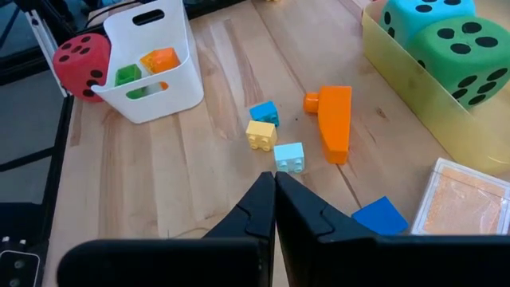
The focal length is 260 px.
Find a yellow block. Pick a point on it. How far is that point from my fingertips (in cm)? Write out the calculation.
Where the fingertips would meet: at (277, 186), depth ~ 10.9 cm
Yellow block: at (260, 131), depth ~ 31.0 cm
Ahead = object depth - fingertip depth = 31.0 - 10.9 = 20.1 cm
Right of the fingertips ~ 0.0 cm
Down from the fingertips ~ -3.1 cm
Straight-line distance = sqrt(ahead**2 + right**2 + down**2) = sqrt(20.1**2 + 0.0**2 + (-3.1)**2) = 20.3 cm
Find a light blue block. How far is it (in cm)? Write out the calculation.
Pixel: (289, 155)
Edge pixels: (275, 157), (304, 157)
Apparent size = 304 - 275 = 29 px
Actual size ~ 3.1 cm
Distance from the camera = focal length * actual size / apparent size = 260 * 3.1 / 29 = 27.8 cm
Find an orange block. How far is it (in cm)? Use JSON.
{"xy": [327, 103], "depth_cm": 31.4}
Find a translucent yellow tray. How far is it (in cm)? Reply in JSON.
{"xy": [472, 132], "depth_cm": 24.2}
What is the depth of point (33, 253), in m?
0.292
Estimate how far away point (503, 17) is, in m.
0.369
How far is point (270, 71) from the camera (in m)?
0.408
